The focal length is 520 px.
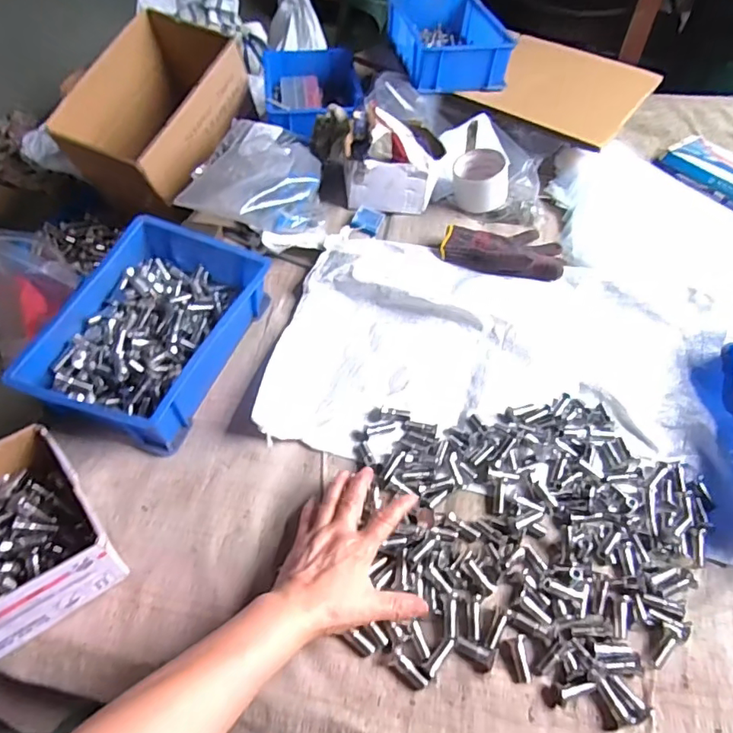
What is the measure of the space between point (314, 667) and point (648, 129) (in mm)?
1154

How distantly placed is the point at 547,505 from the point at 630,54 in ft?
3.76

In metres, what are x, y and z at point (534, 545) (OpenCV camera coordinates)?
(0.165, 0.175, 0.502)

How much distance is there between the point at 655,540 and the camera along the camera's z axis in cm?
50.2

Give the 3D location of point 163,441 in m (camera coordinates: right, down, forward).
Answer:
(-0.213, 0.079, 0.550)

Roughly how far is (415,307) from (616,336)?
264mm

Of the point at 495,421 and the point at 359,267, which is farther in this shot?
the point at 359,267

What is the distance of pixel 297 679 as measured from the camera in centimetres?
42.3

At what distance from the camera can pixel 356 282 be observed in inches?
27.41

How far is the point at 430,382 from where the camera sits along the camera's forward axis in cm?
62.3

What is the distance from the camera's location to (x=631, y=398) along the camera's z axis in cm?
61.9

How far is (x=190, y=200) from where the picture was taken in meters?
0.71

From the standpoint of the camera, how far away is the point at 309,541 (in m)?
0.46

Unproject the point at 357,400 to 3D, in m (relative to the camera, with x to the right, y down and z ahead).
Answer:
(-0.010, 0.040, 0.609)

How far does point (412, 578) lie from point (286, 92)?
0.97 metres

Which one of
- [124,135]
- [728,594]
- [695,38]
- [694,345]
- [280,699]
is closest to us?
[280,699]

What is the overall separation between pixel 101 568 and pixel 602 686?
1.414 feet

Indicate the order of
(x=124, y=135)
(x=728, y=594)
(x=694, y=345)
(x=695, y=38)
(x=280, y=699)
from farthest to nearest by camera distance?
(x=695, y=38), (x=124, y=135), (x=694, y=345), (x=728, y=594), (x=280, y=699)

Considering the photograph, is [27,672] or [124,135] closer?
[27,672]

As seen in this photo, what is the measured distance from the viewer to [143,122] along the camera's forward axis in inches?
40.46

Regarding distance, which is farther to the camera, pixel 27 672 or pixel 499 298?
pixel 499 298

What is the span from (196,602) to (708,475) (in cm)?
53.9

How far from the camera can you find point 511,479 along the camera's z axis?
1.762 ft
